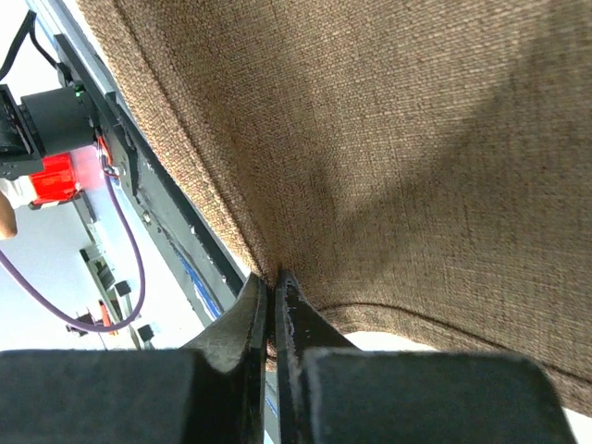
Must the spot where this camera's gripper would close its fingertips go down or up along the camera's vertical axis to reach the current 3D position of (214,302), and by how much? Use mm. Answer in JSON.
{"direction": "down", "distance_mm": 50}

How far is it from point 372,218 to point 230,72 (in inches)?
2.62

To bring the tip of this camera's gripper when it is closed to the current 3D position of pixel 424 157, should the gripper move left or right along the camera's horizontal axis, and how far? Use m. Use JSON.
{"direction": "right", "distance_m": 0.047}

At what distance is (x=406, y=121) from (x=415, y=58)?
0.058ft

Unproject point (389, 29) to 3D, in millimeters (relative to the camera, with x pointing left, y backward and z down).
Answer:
(-25, -109, -52)

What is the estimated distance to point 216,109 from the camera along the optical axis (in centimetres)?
12.5

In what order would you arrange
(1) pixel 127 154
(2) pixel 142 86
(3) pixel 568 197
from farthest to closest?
(1) pixel 127 154, (2) pixel 142 86, (3) pixel 568 197

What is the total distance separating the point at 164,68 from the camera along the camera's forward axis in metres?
0.12

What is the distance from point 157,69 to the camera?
11.6cm

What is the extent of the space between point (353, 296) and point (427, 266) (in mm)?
32

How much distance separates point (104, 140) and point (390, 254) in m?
0.37

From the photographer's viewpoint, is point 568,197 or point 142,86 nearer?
point 568,197

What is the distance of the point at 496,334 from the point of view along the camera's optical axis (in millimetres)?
128

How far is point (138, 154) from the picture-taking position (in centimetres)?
36.3

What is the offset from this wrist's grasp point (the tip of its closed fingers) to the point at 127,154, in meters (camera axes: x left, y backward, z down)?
(0.148, -0.215, -0.083)

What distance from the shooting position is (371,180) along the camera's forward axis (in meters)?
0.13

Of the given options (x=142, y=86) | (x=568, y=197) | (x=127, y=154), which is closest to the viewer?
(x=568, y=197)

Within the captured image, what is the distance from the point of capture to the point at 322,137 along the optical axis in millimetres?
134

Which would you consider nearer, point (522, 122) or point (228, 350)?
point (228, 350)

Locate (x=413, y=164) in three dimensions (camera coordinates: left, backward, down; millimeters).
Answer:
(-36, -125, -18)

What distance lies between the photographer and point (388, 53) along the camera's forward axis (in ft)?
0.37

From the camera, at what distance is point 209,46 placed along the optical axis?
0.388 ft

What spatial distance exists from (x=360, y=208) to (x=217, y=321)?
68 millimetres

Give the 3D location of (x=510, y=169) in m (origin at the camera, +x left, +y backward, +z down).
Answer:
(-0.055, -0.107, -0.014)

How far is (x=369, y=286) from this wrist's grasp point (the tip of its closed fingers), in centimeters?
3.6

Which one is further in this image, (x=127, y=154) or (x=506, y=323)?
(x=127, y=154)

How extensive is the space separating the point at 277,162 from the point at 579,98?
82 mm
